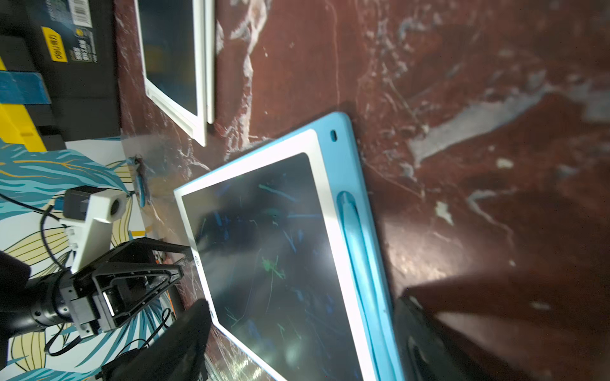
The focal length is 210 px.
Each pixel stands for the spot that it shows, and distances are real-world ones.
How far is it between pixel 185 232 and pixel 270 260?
223 millimetres

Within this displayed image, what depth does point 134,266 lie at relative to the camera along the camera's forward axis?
0.789ft

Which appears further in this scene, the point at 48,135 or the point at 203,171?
the point at 48,135

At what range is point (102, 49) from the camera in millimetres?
356

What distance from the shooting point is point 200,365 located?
3.43 inches

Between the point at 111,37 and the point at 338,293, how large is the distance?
0.491 meters

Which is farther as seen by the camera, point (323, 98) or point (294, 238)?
point (294, 238)

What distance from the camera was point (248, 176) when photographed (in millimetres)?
156

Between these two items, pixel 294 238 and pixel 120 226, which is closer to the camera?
pixel 294 238

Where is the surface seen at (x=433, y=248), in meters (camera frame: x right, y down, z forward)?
(0.051, 0.022, 0.081)

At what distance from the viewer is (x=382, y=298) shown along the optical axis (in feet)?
0.320

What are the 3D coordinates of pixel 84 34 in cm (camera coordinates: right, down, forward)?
(-32.9, -21.9, 32.7)

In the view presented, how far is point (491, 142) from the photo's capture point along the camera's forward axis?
0.064 m

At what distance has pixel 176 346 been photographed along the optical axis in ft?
0.231

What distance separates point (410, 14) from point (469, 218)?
0.066m

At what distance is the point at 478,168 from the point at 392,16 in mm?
55

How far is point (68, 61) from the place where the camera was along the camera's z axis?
34.4 centimetres

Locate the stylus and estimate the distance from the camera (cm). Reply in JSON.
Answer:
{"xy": [356, 247], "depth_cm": 10.0}
